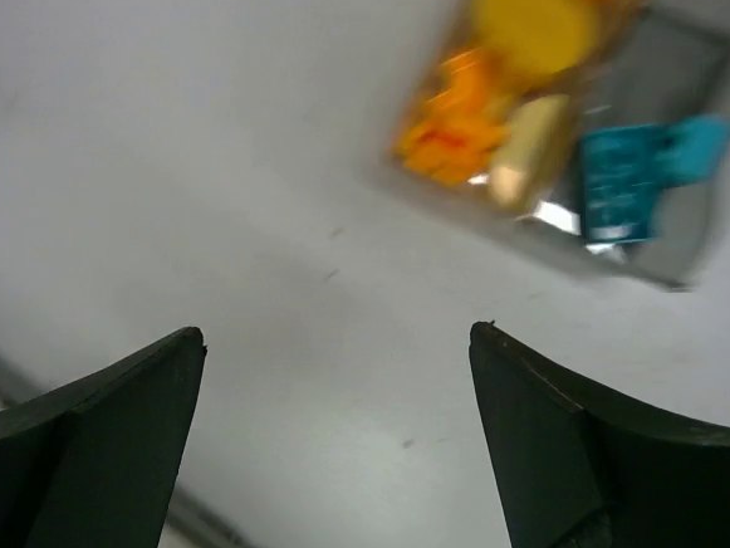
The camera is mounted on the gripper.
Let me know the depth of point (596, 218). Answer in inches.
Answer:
11.1 in
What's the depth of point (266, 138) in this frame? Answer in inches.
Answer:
12.8 in
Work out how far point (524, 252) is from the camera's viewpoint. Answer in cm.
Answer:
31.0 cm
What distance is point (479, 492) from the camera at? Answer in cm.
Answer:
32.0 cm
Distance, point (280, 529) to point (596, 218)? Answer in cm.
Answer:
28.4 cm
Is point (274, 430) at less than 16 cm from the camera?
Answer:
no
